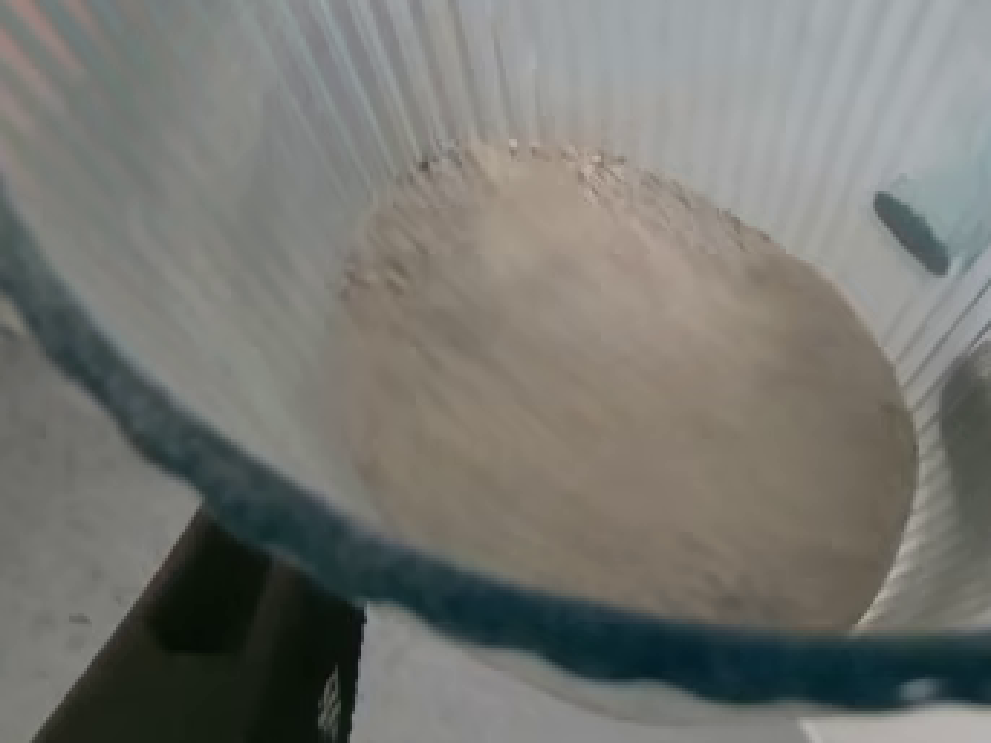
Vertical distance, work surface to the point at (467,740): 0 cm
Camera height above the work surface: 25 cm
